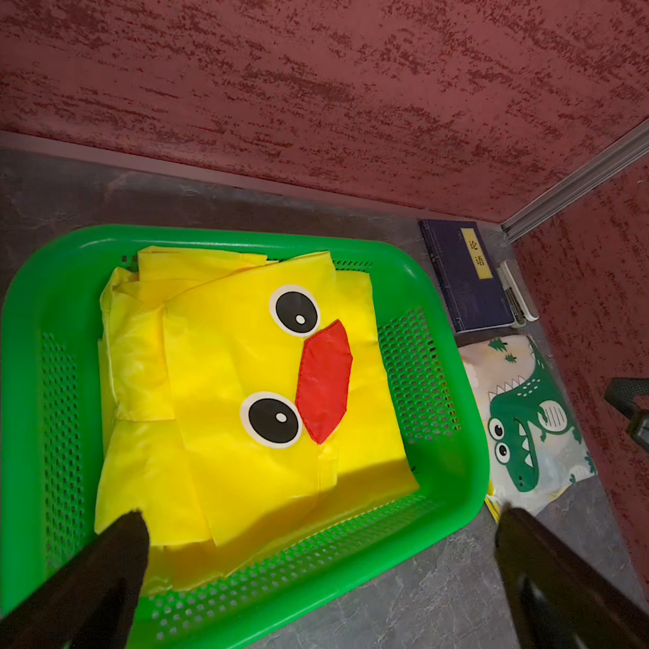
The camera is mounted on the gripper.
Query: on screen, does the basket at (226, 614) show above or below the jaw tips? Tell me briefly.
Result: The basket at (226, 614) appears below the jaw tips in the picture.
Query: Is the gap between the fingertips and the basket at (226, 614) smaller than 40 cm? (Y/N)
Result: Y.
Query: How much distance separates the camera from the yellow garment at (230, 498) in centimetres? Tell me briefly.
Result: Its depth is about 29.1 cm.
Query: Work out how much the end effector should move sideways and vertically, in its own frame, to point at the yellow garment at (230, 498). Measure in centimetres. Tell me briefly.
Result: Move the gripper 7.3 cm left and 16.1 cm down.
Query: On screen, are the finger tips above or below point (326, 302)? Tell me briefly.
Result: The finger tips appear below point (326, 302) in the photo.
